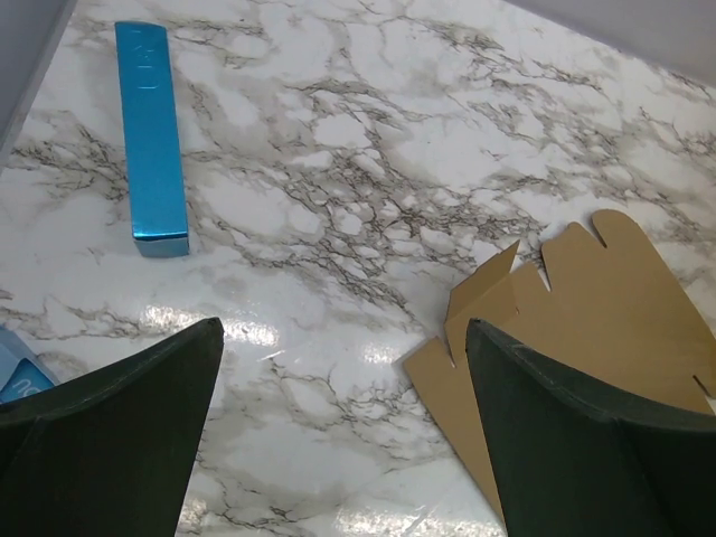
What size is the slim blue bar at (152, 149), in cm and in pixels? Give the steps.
True size ~ 19.7 cm
Opposite edges: (142, 23), (162, 258)
Apparent size = sqrt((162 - 142)**2 + (258 - 23)**2) = 236 px
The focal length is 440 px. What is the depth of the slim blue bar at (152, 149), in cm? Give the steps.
Depth = focal length * true size / apparent size = 440 * 19.7 / 236 = 36.7 cm
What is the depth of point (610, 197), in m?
0.521
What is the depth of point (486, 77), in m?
0.512
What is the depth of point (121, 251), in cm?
36.6
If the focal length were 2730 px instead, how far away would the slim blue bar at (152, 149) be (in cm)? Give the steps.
Depth = focal length * true size / apparent size = 2730 * 19.7 / 236 = 227.9 cm
